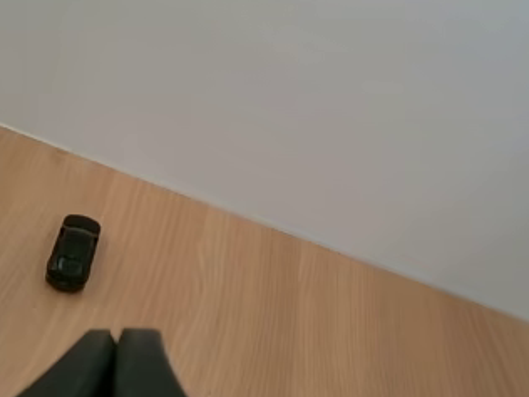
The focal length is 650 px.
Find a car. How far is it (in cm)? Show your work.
Pixel: (76, 252)
Edge pixels: (53, 248), (93, 259)
Apparent size = sqrt((93 - 53)^2 + (259 - 248)^2) = 41 px
Physical size ≈ 2.7 cm
Depth = focal length * physical size / apparent size = 650 * 2.7 / 41 = 42.8 cm
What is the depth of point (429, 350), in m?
0.49
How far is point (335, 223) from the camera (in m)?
0.54
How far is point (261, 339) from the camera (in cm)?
44.7
